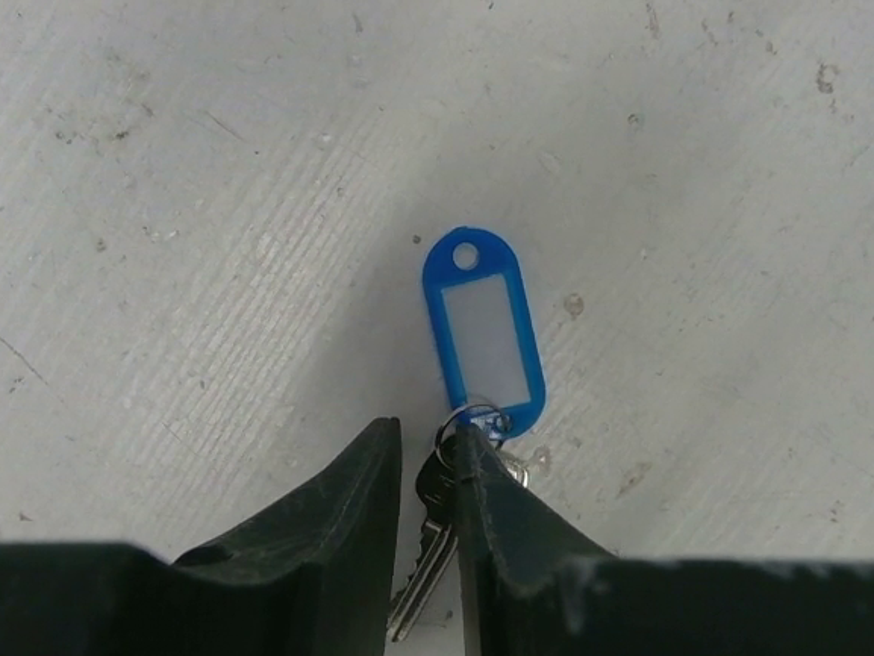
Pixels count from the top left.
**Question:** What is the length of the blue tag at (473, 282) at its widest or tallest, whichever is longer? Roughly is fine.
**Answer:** Looks like 5 cm.

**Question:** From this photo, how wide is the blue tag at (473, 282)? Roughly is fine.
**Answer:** Probably around 2 cm.

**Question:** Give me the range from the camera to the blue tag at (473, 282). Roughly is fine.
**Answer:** I'd estimate 15 cm.

